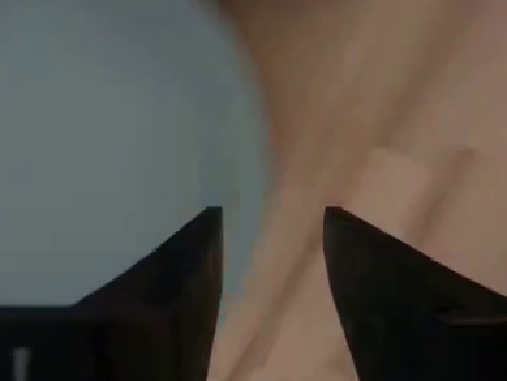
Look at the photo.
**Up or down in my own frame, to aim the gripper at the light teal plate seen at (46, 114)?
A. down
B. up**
A.

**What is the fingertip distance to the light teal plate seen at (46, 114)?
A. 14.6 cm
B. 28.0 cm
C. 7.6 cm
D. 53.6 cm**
B.

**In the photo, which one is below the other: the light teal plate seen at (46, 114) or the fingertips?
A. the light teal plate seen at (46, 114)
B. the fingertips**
B.

